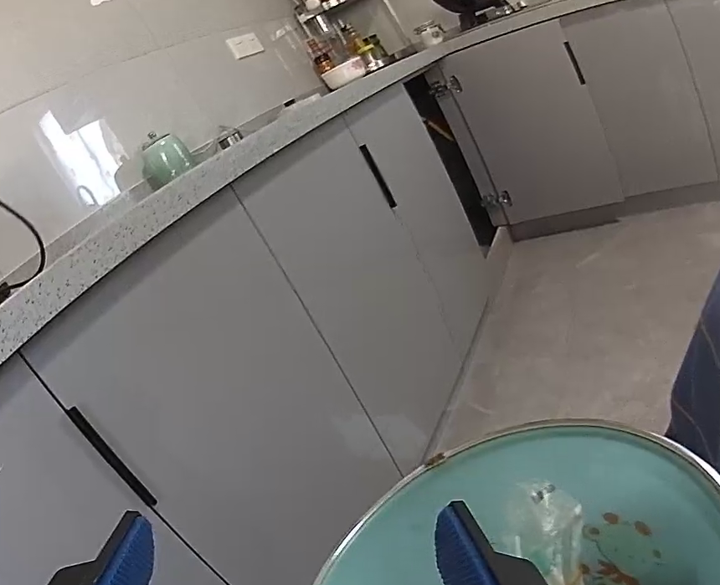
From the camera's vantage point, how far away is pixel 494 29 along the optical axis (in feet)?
5.103

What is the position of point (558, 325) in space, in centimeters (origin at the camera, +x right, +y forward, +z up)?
(55.9, 137.8, -7.6)

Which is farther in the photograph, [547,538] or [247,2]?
[247,2]

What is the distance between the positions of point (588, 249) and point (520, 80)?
61.3 centimetres

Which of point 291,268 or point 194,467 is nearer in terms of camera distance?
point 194,467

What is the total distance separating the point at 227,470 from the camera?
24.87 inches

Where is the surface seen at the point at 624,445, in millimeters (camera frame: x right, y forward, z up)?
(142, 239, -73)

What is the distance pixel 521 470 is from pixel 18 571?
474 mm

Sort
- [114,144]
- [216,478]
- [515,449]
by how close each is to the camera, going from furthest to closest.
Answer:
[114,144] → [216,478] → [515,449]

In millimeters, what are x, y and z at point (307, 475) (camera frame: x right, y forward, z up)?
(-78, 757, -280)

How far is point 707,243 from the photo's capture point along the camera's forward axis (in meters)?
1.373

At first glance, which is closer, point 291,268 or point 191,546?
point 191,546

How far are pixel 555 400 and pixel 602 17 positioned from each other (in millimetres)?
1230

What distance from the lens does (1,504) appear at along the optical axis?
38.3cm

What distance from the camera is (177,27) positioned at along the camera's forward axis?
59.69 inches

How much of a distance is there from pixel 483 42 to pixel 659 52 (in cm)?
60.4

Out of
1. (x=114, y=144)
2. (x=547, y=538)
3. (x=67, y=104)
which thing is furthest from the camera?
(x=114, y=144)

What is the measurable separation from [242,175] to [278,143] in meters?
0.094

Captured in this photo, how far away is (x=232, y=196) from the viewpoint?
0.741 meters

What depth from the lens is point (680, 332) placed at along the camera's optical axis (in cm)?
112.9

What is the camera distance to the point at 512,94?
5.452 ft

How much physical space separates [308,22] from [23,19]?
1.298 metres

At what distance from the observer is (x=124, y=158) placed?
1.268 meters
